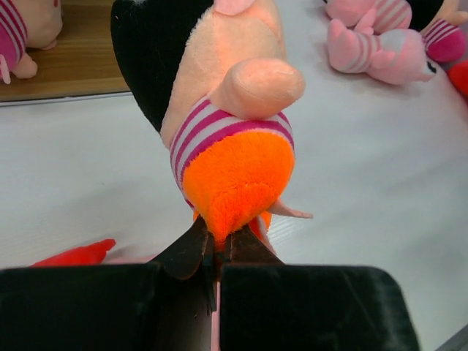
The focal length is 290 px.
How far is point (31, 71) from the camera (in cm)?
35.1
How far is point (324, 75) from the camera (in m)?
0.517
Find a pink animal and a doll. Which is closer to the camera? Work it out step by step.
Pink animal: pixel (392, 58), depth ~ 47.2 cm
Doll: pixel (213, 88), depth ~ 12.4 cm
Comparison: 12.4 < 47.2
Answer: doll
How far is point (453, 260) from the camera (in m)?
0.407
